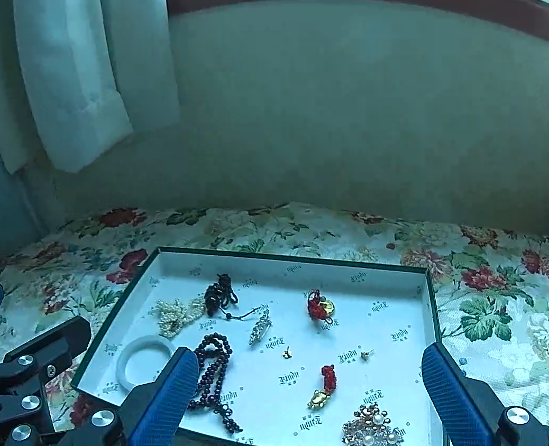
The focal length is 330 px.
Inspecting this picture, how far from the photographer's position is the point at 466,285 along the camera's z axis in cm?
36.6

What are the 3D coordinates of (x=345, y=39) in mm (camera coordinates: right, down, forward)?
(100, -288, 436)

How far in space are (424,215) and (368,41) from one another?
328 mm

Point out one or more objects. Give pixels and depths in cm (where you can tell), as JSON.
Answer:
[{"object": "floral cloth", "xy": [545, 313], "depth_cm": 28.5}, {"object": "pearl strand", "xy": [177, 314]}, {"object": "silver brooch", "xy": [261, 329], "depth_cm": 31.9}, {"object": "pale jade bangle", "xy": [144, 355]}]

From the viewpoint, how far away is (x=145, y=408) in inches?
3.06

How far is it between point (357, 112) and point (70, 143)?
435 mm

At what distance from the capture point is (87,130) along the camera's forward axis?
15.11 inches

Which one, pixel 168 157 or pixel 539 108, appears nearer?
pixel 539 108

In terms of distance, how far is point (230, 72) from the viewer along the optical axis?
497mm

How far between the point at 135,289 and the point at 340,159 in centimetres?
38.3

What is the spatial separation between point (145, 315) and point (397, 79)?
0.489 m

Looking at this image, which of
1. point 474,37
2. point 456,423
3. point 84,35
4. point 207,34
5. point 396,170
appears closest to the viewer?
point 456,423

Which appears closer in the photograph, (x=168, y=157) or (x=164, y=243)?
(x=164, y=243)

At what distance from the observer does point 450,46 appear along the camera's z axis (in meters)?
0.399

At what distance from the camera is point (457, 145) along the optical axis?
1.573 feet

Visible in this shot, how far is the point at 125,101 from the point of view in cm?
43.5

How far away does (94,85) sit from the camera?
375 millimetres

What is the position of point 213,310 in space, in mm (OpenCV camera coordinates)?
(-69, 96, 346)
